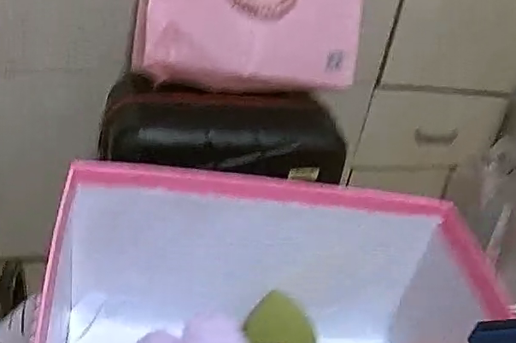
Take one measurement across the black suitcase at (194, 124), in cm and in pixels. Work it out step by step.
True size ≈ 35.4 cm
Edges: (104, 115), (344, 140)
Size in the image = √((344 - 104)² + (140 - 115)²) = 241 px
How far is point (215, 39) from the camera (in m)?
0.845
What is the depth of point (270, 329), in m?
0.342
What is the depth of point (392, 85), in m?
1.192
